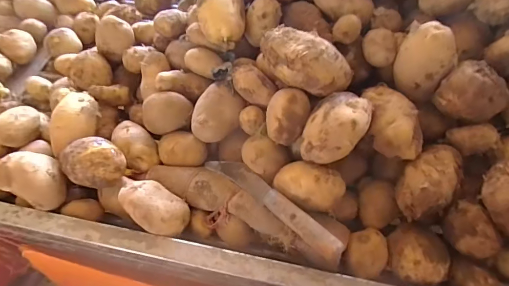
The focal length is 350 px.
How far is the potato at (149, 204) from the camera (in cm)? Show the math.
Edges: (122, 186), (184, 229)
True span ≈ 9.3 cm
Span in the image = √((184 − 122)² + (229 − 186)²) = 75 px
Depth = focal length × true span / span in the image = 350 × 9.3 / 75 = 43.4 cm
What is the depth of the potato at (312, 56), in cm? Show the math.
Edges: (259, 44), (352, 76)
True span ≈ 12.1 cm
Span in the image = √((352 − 259)² + (76 − 44)²) = 98 px
Depth = focal length × true span / span in the image = 350 × 12.1 / 98 = 43.2 cm
